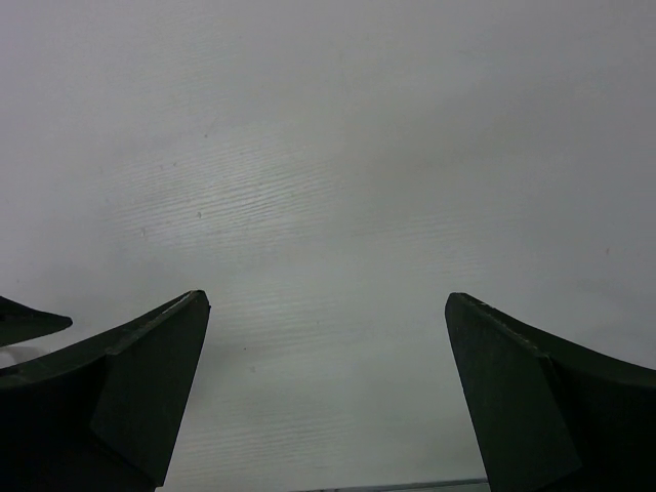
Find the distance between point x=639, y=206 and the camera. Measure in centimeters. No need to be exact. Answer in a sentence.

Measured from the camera, point x=639, y=206 is 27cm away.

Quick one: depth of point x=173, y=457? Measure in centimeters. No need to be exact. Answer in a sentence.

Point x=173, y=457 sits 31cm from the camera.

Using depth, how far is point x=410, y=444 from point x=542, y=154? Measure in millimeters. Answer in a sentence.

The segment joining point x=410, y=444 and point x=542, y=154 has a length of 229mm.

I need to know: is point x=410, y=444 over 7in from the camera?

Yes.

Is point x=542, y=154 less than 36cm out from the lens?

Yes.

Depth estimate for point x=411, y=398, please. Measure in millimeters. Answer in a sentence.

Point x=411, y=398 has a depth from the camera of 288mm.

